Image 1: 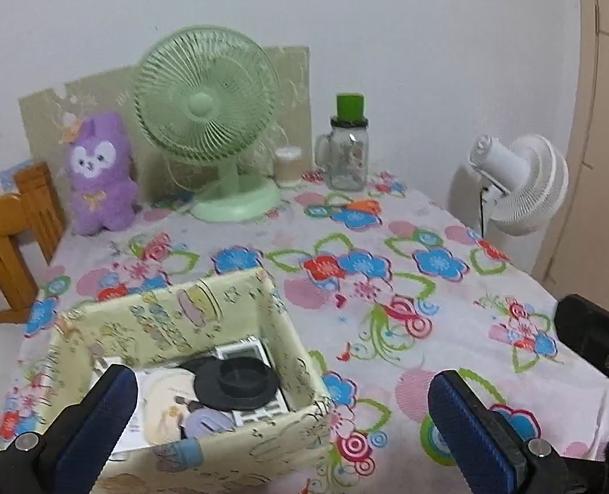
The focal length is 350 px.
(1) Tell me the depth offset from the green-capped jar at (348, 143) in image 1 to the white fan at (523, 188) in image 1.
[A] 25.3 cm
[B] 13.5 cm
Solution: B
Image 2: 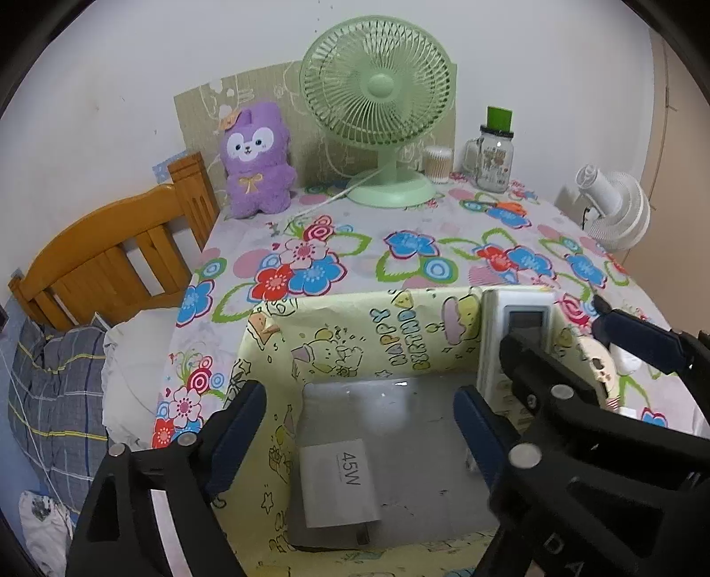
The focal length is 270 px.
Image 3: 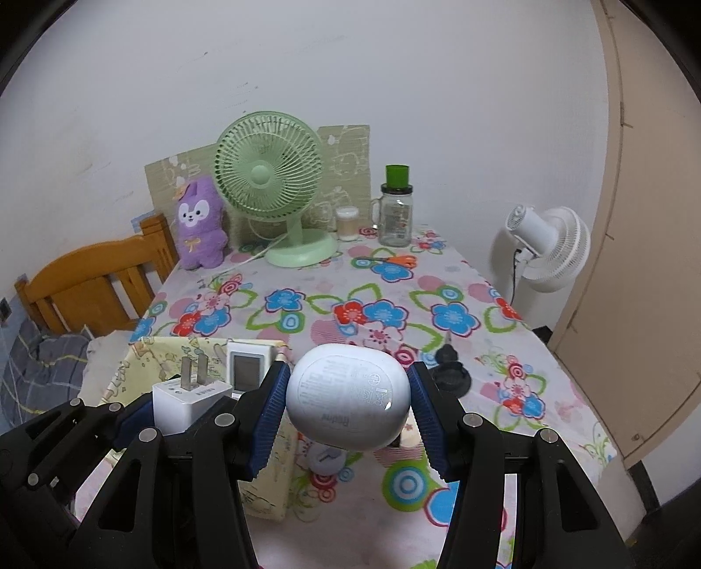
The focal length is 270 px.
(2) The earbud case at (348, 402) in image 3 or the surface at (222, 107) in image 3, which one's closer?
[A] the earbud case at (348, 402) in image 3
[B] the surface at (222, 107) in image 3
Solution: A
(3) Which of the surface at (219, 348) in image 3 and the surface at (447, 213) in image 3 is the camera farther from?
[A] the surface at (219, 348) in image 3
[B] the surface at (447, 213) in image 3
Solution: B
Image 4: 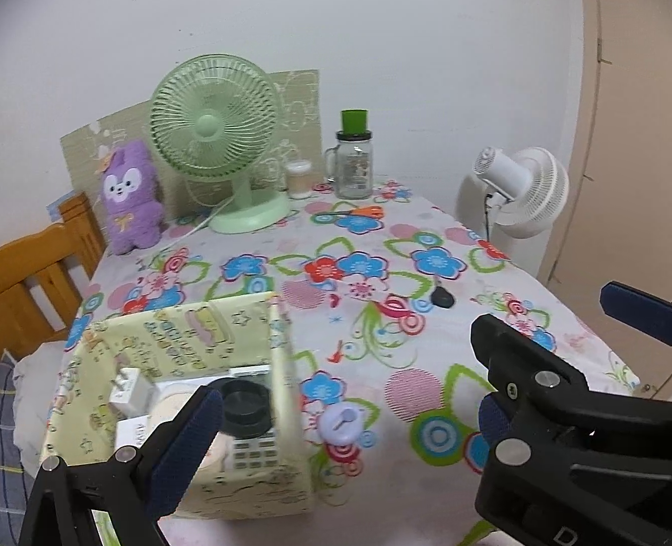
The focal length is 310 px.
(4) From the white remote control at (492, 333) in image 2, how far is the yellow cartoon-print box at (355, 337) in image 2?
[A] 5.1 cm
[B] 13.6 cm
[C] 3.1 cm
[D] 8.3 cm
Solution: D
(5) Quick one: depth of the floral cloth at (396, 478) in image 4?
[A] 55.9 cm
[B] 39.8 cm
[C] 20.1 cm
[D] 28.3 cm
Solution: C
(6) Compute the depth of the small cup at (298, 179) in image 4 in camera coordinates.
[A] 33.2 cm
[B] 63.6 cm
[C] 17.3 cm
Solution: B
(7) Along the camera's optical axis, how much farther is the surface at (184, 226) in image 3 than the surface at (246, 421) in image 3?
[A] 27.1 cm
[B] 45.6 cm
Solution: B
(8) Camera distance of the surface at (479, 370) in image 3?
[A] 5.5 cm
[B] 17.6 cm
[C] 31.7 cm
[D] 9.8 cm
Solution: C
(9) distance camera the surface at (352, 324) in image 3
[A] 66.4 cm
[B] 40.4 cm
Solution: B
